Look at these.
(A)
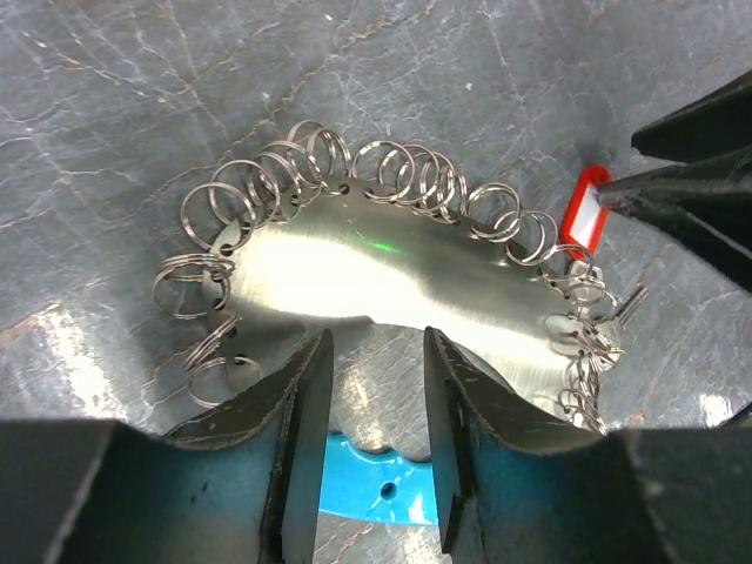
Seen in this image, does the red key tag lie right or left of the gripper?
right
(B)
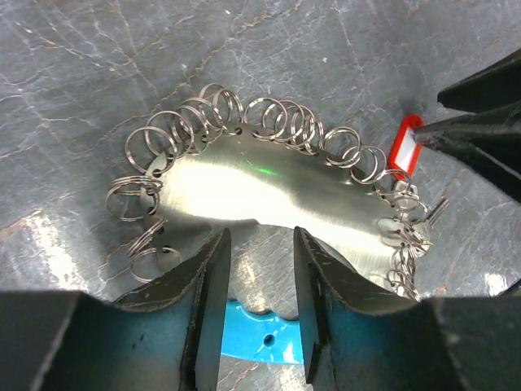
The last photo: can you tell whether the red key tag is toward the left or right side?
right
